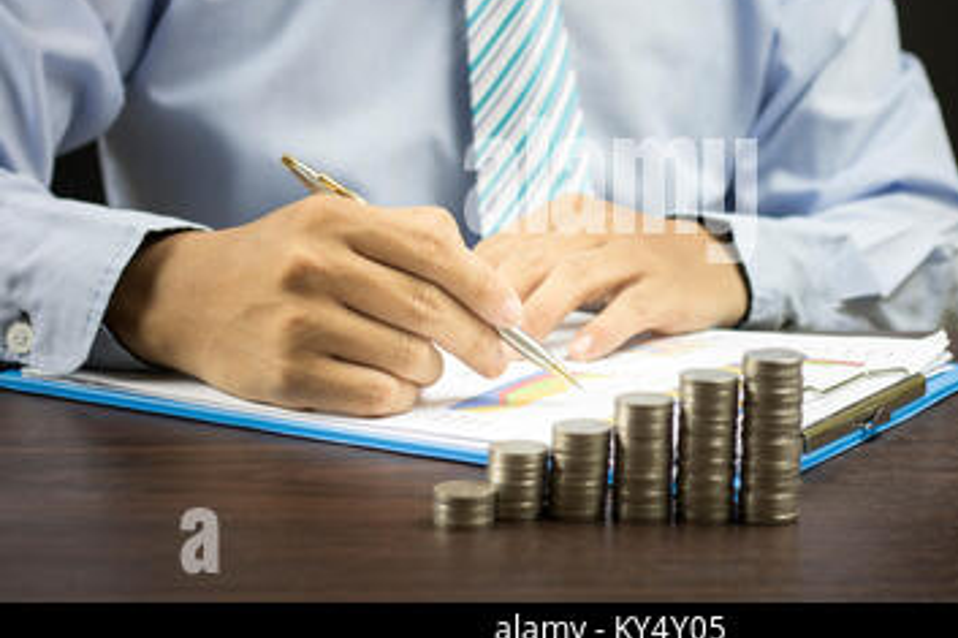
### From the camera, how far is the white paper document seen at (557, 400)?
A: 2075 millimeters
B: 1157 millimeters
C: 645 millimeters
C

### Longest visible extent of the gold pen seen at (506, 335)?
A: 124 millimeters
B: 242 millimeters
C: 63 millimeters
A

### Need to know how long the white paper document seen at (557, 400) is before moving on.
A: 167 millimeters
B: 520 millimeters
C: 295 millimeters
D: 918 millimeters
C

